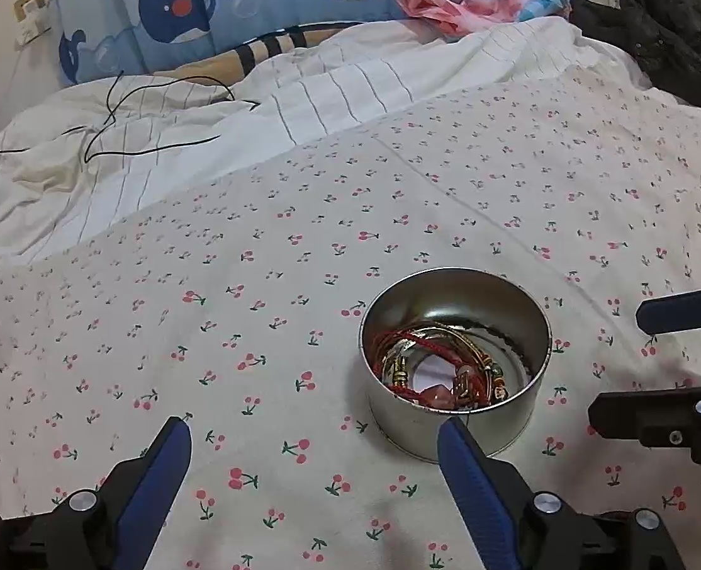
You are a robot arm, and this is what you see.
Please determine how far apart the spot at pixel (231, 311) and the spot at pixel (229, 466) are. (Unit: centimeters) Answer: 12.7 centimeters
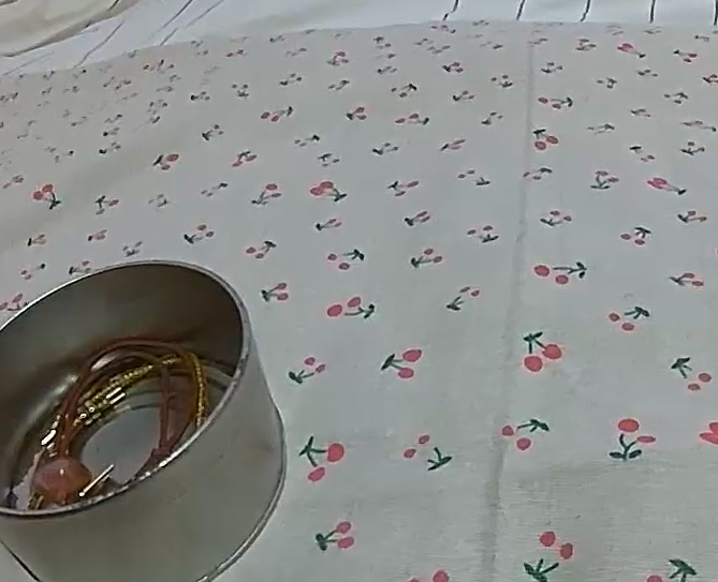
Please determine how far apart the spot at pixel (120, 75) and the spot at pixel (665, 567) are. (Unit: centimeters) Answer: 53.0 centimeters
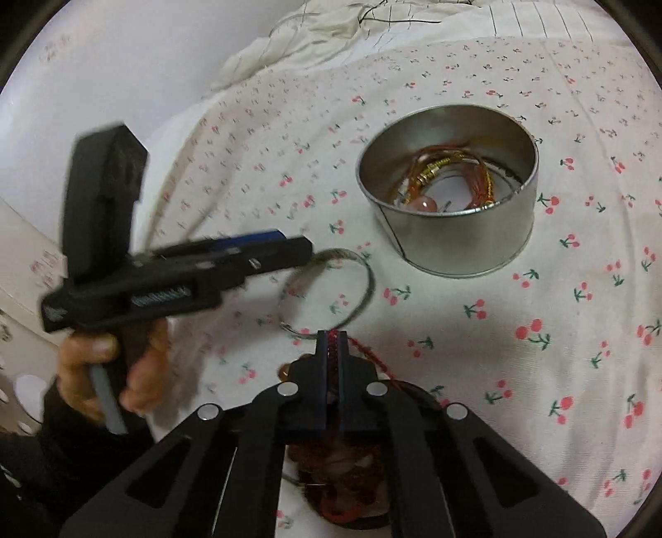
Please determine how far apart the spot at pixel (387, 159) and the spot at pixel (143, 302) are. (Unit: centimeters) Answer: 15.5 centimeters
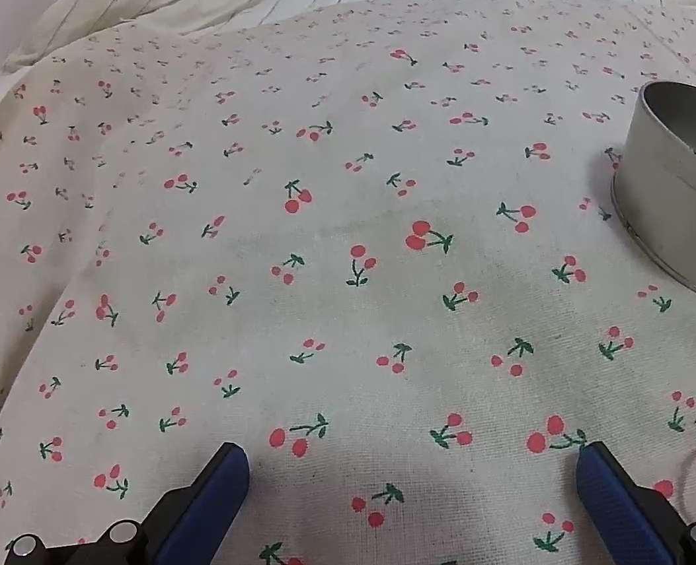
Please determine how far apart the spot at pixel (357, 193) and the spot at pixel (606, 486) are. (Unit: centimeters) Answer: 14.6 centimeters
